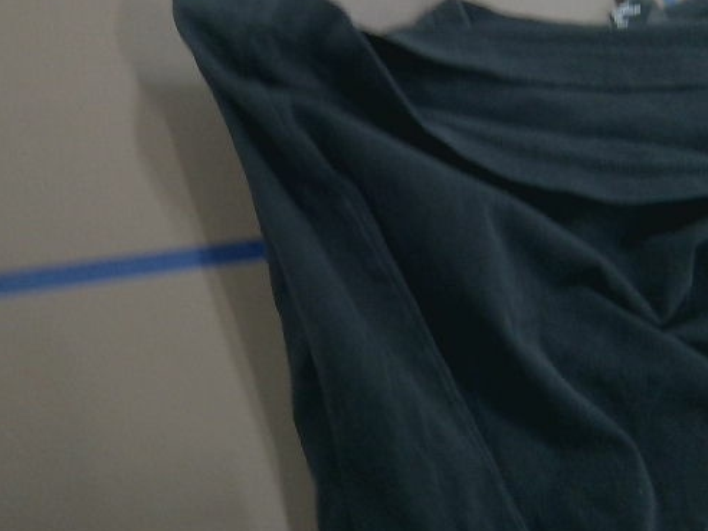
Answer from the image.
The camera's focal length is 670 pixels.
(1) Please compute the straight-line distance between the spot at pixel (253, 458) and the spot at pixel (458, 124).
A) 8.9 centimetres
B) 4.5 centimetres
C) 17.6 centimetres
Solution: C
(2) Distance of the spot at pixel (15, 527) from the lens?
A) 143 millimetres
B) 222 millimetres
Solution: B
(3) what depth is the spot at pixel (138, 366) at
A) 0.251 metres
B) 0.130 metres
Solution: A
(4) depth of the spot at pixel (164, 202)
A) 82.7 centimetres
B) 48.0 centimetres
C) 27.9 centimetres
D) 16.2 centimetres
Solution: C
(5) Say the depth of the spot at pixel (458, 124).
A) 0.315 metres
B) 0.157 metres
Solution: A
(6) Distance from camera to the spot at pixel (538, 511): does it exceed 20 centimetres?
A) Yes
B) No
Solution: A
